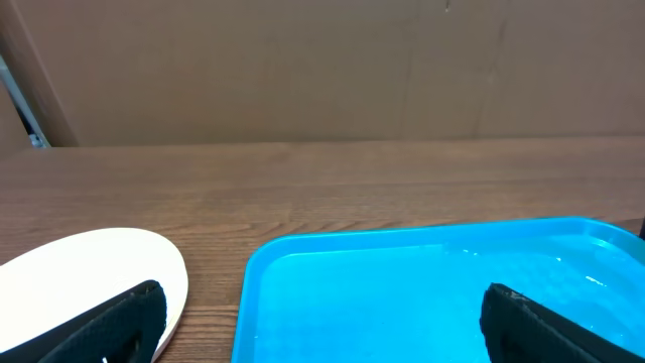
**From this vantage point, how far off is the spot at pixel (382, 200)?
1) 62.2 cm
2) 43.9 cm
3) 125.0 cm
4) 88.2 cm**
2) 43.9 cm

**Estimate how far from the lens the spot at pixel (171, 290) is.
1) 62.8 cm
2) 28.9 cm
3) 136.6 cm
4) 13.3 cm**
2) 28.9 cm

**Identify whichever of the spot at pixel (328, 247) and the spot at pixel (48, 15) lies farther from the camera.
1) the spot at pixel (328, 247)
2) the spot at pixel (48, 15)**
2) the spot at pixel (48, 15)

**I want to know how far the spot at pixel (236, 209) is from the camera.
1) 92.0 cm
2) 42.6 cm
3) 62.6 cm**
2) 42.6 cm

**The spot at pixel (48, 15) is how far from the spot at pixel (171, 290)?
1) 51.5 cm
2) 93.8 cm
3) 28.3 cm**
1) 51.5 cm

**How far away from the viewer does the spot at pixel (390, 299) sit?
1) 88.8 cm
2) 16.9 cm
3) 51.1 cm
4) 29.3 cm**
4) 29.3 cm

